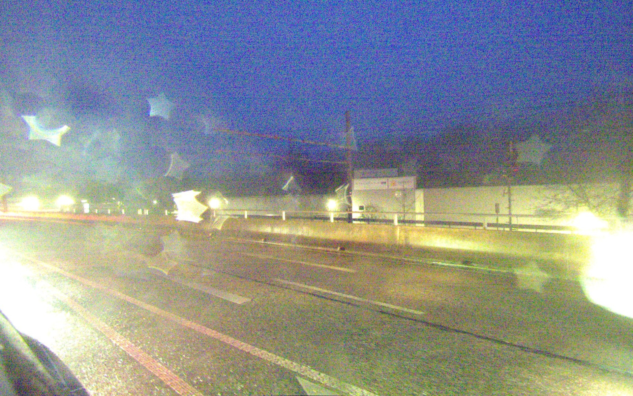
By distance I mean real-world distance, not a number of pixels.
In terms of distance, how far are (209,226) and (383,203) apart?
38738 millimetres

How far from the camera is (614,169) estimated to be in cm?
2216

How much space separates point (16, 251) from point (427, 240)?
13.0 metres

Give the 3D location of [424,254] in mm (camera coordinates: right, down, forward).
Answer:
(2755, 1362, 7997)

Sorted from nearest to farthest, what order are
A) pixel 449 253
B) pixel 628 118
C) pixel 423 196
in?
pixel 449 253 → pixel 628 118 → pixel 423 196

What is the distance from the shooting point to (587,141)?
22867 mm

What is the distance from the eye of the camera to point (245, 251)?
1004 centimetres

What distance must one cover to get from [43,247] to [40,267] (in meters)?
5.15

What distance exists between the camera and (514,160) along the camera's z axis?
1360 centimetres

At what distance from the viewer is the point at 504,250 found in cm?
694

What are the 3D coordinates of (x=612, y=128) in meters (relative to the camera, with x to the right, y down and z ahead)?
(18.88, -4.15, 20.64)

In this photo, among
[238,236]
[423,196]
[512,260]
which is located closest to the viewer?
[512,260]

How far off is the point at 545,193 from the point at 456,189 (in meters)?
10.5

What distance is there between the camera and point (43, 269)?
7619 mm

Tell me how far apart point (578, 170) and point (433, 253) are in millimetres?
23040

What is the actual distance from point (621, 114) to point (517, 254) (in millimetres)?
26196

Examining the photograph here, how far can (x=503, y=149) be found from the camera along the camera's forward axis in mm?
13961

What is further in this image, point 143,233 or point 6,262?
point 143,233

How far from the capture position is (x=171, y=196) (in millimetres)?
67848

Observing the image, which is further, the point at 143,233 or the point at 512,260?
the point at 143,233

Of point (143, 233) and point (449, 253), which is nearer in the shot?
point (449, 253)

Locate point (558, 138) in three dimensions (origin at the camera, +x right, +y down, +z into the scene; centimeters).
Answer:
(1832, -420, 2441)

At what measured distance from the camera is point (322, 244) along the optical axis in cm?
1020
